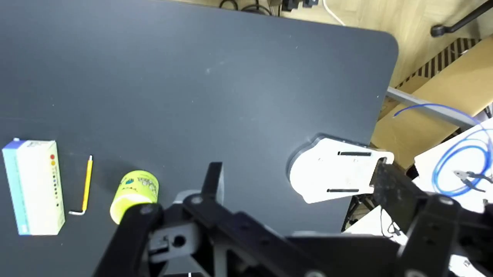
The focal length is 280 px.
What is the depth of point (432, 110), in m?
1.06
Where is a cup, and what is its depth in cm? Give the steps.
Location: (137, 189)
Endpoints: (111, 205), (156, 179)
Apparent span = √((156 − 111)² + (205 − 179)²) = 52 px
Real span ≈ 11.3 cm
Distance = focal length × real span ÷ apparent span = 280 × 11.3 ÷ 52 = 60.8 cm
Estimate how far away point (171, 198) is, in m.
0.69
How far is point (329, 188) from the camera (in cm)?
74.8
